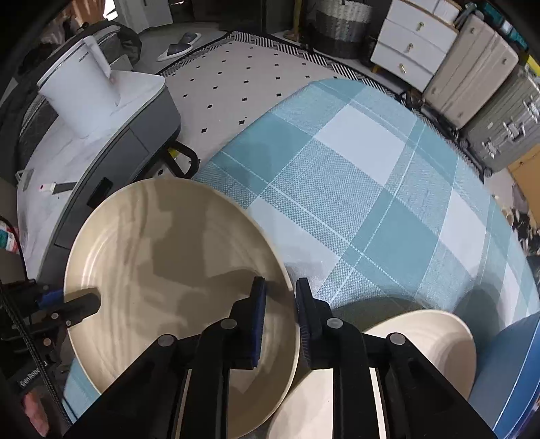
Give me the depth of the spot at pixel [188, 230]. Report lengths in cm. around 13.6 centimetres
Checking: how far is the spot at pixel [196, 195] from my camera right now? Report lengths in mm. around 126 millimetres
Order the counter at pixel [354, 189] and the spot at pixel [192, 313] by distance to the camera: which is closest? the spot at pixel [192, 313]
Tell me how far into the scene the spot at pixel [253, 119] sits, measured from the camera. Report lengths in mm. around 701 millimetres
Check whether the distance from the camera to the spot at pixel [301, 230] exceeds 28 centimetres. no
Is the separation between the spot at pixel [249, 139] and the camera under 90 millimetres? no
